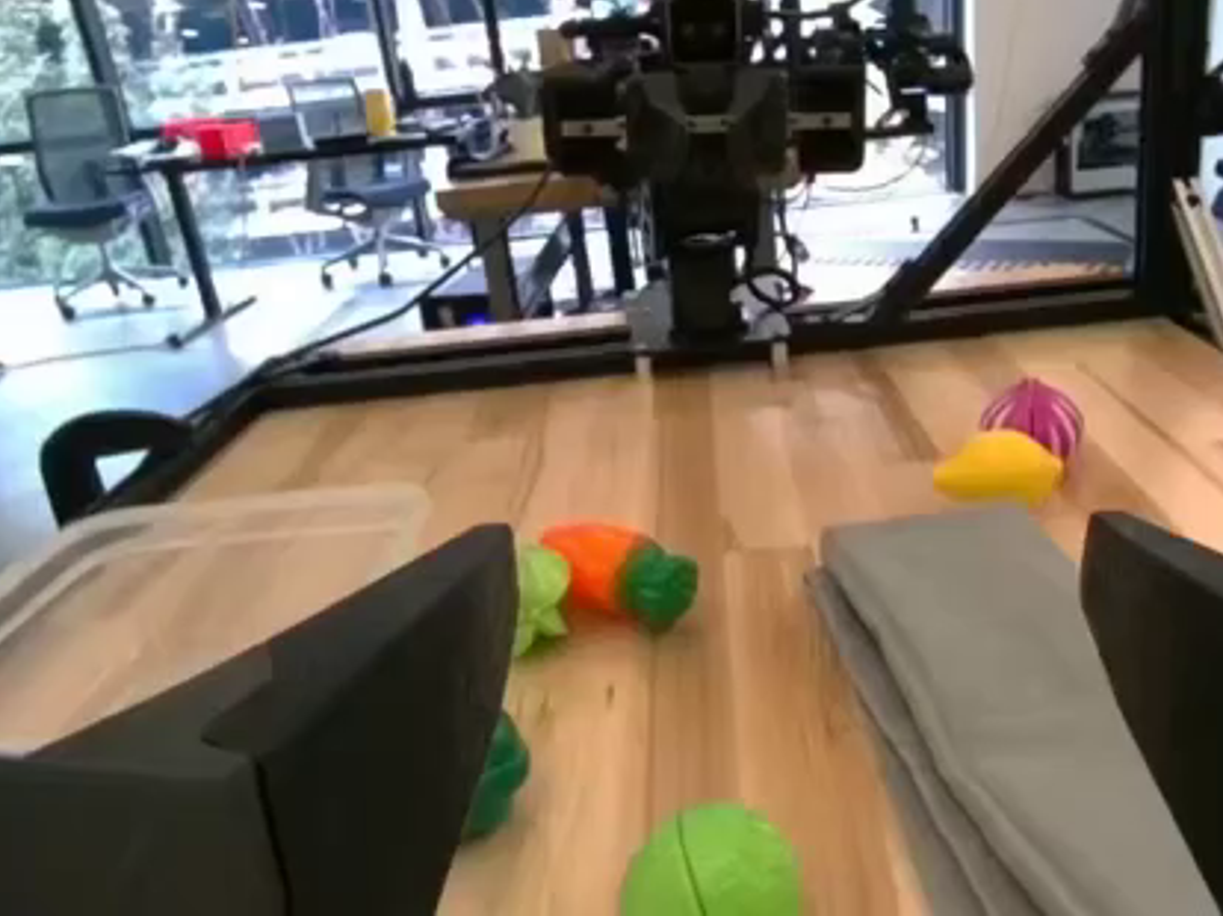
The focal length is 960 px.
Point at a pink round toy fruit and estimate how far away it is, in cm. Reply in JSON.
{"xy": [1035, 409], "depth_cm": 52.3}
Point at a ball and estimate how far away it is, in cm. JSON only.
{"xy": [713, 867], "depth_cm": 25.5}
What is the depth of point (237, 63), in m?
4.374
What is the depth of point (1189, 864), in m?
0.257
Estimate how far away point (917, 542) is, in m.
0.411
